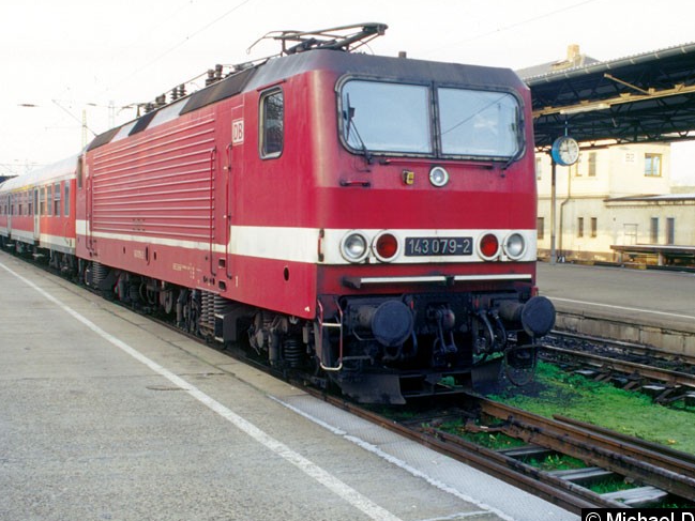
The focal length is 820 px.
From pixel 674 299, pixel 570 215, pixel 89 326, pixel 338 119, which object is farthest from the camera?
pixel 570 215

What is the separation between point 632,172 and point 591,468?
4026 centimetres

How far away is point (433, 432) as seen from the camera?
6.90 metres

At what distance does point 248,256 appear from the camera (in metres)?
8.60

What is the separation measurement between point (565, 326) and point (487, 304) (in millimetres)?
7264

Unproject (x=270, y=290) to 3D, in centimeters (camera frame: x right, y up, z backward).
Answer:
(-76, -30, -809)

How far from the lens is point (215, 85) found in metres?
10.0

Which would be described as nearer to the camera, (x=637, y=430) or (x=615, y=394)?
(x=637, y=430)

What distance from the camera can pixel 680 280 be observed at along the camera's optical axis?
902 inches

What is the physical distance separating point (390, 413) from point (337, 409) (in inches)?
25.8

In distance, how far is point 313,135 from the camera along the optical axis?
286 inches

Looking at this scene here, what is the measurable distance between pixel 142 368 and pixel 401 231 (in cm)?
370

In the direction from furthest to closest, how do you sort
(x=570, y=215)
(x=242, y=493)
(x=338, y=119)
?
(x=570, y=215) > (x=338, y=119) > (x=242, y=493)

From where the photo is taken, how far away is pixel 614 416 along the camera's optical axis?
27.2 ft

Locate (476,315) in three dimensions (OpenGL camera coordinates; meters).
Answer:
(1.22, -0.52, -7.89)

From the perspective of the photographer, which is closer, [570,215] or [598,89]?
[598,89]

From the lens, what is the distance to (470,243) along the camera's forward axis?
26.0 ft

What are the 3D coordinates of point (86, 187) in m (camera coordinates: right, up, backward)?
(-5.89, 1.64, -18.29)

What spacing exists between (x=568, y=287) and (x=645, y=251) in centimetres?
1477

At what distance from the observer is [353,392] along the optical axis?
7484mm

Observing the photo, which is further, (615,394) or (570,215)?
(570,215)

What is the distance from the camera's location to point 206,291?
10.1 metres

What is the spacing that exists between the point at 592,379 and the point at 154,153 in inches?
282
